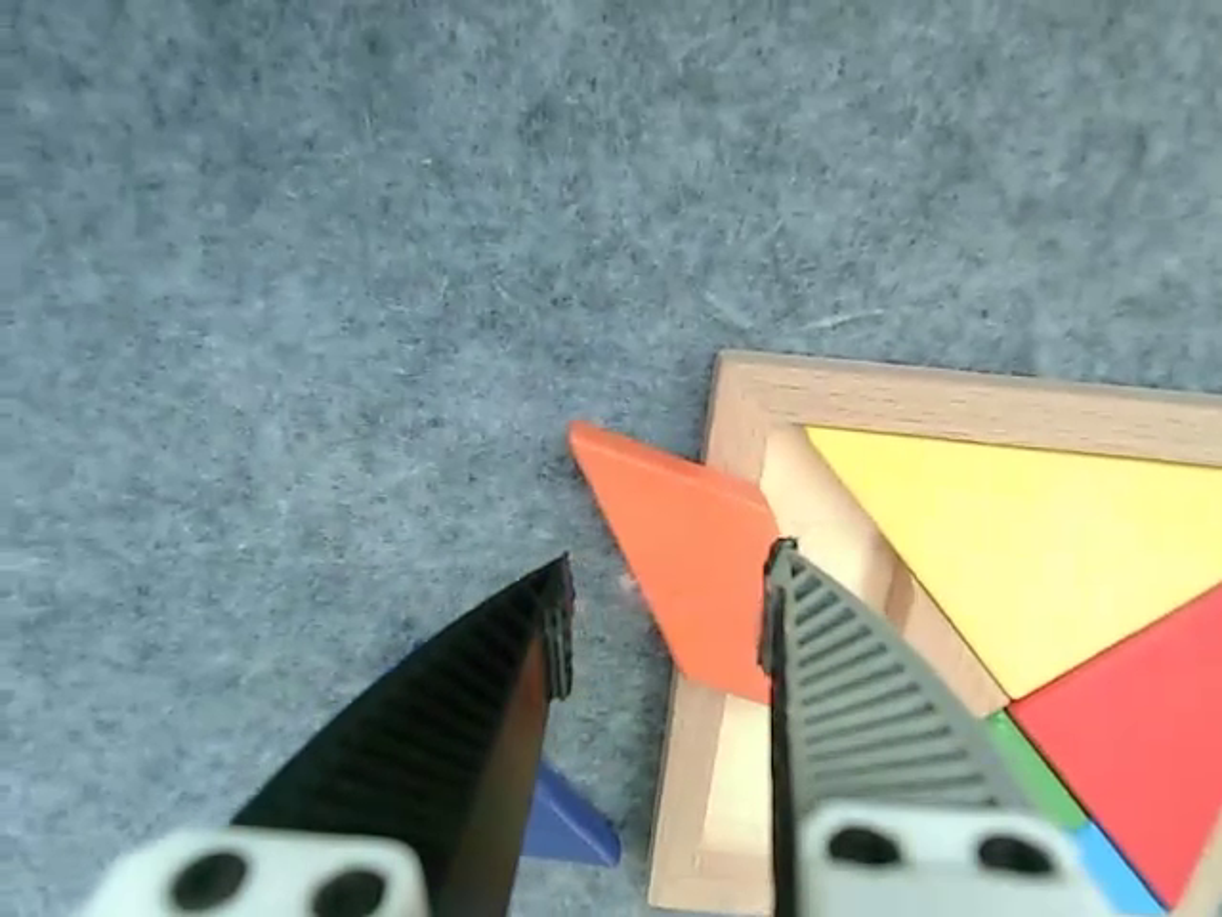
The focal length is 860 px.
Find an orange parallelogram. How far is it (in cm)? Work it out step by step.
Pixel: (697, 553)
Endpoints: (633, 579), (770, 511)
Size in the image = sqrt((770 - 633)**2 + (579 - 511)**2) = 153 px
Physical size ~ 2.7 cm
Depth = focal length * physical size / size in the image = 860 * 2.7 / 153 = 15.2 cm
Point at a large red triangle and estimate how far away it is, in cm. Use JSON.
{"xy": [1146, 736], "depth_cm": 16.4}
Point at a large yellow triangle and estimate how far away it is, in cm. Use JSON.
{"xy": [1012, 547], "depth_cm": 14.9}
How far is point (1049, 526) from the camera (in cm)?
14.8
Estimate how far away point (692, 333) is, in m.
0.146
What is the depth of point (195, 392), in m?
0.151
